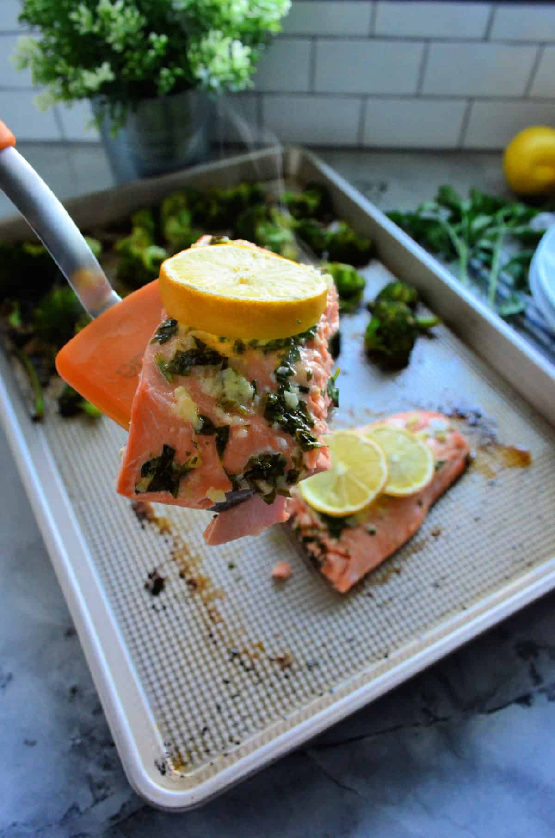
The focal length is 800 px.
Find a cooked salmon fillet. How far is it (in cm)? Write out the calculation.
Pixel: (230, 422)
Opposite edges: (129, 497), (338, 326)
Span in the image = √((338 − 129)² + (497 − 326)²) = 270 px
Real span ≈ 9.0 cm
Distance = focal length × real span ÷ span in the image = 800 × 9.0 ÷ 270 = 26.7 cm
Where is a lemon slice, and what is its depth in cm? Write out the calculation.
Pixel: (241, 292)
Opposite edges: (159, 281), (325, 302)
Span in the image = √((325 − 159)² + (302 − 281)²) = 167 px
Real span ≈ 5.5 cm
Distance = focal length × real span ÷ span in the image = 800 × 5.5 ÷ 167 = 26.3 cm
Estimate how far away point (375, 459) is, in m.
0.355
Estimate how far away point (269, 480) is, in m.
0.268
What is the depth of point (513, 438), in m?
0.391
